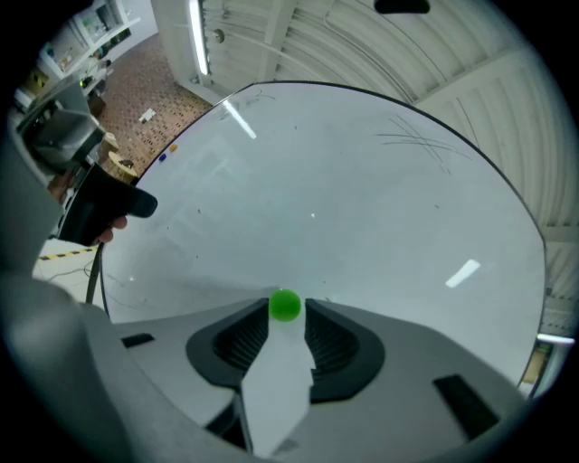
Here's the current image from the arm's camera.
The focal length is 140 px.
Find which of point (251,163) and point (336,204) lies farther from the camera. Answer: Point (251,163).
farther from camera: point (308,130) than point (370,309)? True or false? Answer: True.
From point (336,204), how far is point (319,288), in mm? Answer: About 86 mm.
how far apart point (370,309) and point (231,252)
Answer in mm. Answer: About 151 mm.
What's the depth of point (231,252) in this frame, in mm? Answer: About 144 mm.
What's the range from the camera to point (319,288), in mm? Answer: About 117 mm.
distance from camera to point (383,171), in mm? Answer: About 145 mm.
